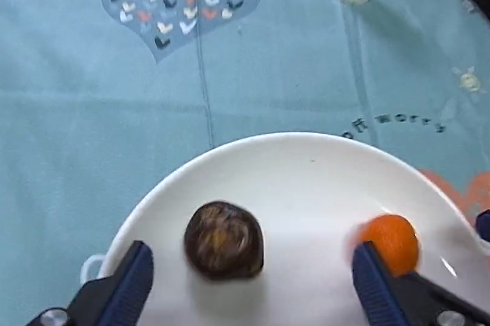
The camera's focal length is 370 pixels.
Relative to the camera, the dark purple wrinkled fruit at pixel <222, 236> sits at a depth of 196 millimetres.
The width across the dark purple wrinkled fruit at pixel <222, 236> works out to 43 millimetres.
